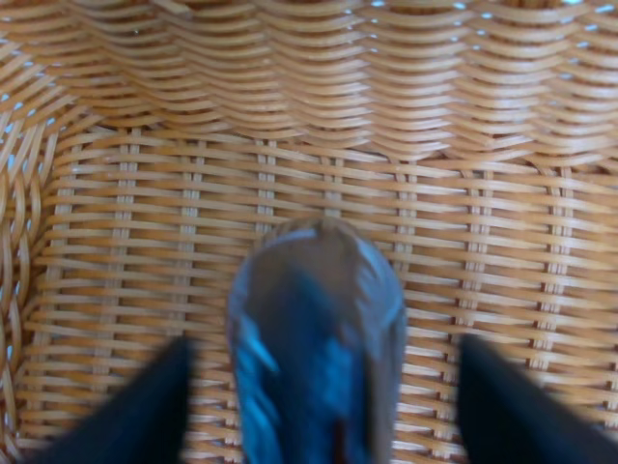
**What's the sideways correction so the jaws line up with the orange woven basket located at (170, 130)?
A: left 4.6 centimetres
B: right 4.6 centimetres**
A

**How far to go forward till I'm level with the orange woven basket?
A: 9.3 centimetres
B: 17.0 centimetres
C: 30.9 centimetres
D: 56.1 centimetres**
A

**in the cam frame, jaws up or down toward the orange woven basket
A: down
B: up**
B

